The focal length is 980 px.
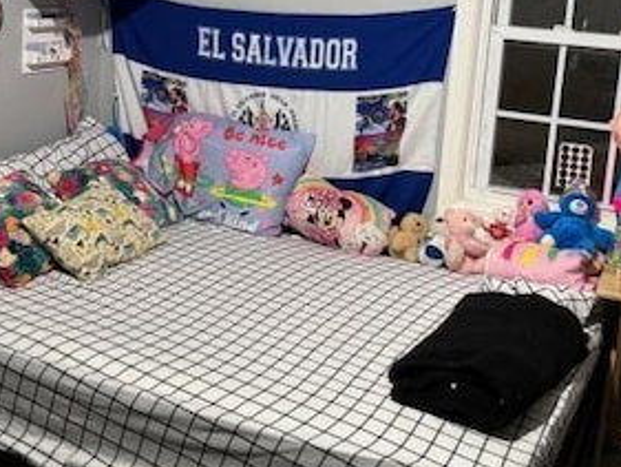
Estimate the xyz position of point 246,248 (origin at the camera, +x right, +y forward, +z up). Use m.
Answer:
(-0.21, 3.30, -0.05)

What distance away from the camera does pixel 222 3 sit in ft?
11.8

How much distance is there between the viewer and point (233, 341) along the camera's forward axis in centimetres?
257

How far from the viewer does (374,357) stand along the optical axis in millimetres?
2532

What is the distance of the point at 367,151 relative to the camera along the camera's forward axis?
347 cm

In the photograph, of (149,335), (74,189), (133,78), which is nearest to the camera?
(149,335)

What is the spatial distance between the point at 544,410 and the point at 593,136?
1.29 meters

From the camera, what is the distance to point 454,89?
3.29 m

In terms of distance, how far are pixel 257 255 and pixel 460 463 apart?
4.37 feet

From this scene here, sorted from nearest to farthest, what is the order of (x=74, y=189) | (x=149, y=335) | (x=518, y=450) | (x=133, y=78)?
1. (x=518, y=450)
2. (x=149, y=335)
3. (x=74, y=189)
4. (x=133, y=78)

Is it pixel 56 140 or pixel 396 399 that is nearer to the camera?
pixel 396 399

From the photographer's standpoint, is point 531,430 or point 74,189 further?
point 74,189

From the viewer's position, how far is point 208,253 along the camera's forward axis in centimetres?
323

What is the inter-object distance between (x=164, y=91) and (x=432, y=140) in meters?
1.07

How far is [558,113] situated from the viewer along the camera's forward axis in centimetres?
332

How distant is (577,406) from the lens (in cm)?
254

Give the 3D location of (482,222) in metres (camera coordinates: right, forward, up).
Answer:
(0.58, 3.29, 0.04)

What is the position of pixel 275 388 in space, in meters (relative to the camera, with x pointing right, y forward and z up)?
(-0.08, 2.33, -0.35)

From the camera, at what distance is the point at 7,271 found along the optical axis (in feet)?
9.25

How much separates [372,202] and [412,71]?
1.56 feet

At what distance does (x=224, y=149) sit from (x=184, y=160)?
155mm

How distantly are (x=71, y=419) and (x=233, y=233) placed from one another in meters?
1.18

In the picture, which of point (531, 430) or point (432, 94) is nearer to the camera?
point (531, 430)
